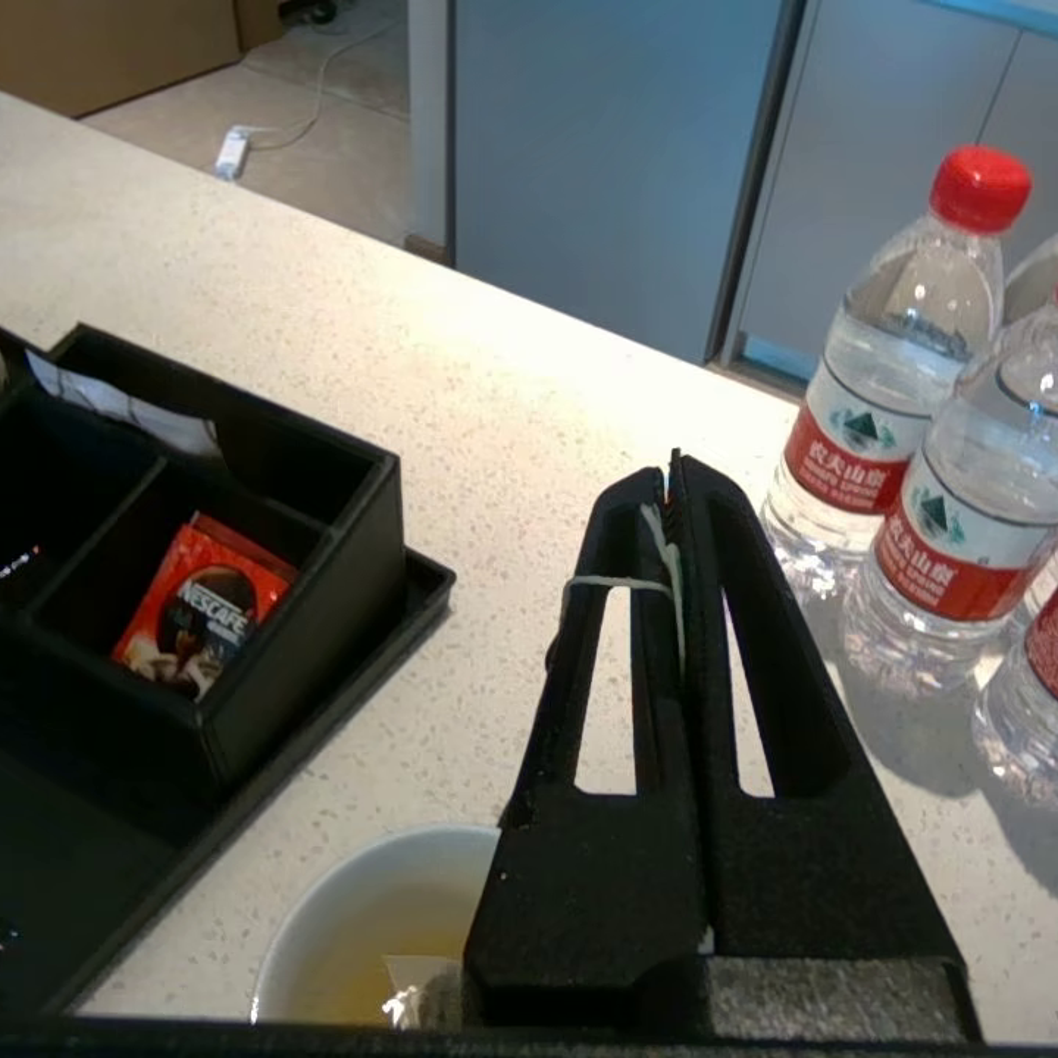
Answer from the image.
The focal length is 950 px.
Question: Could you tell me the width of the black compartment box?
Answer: Roughly 18.1 cm.

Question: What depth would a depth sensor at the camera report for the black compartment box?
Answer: Roughly 41.1 cm.

